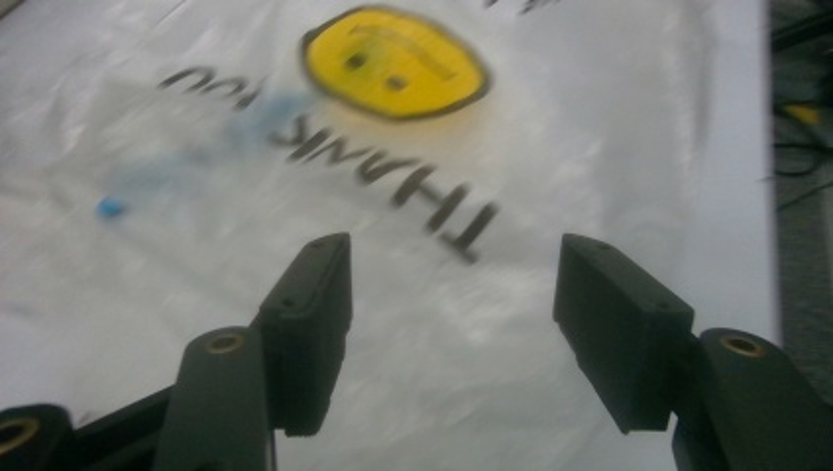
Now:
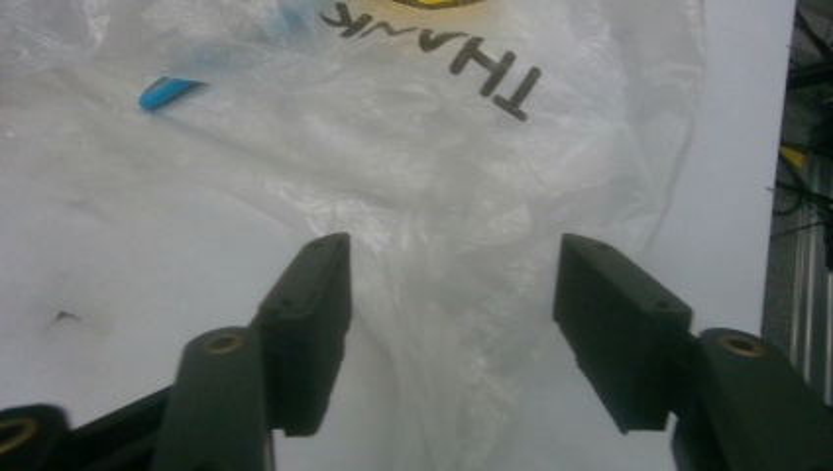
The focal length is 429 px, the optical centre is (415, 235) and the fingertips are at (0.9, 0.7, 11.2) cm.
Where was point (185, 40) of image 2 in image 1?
[135, 158]
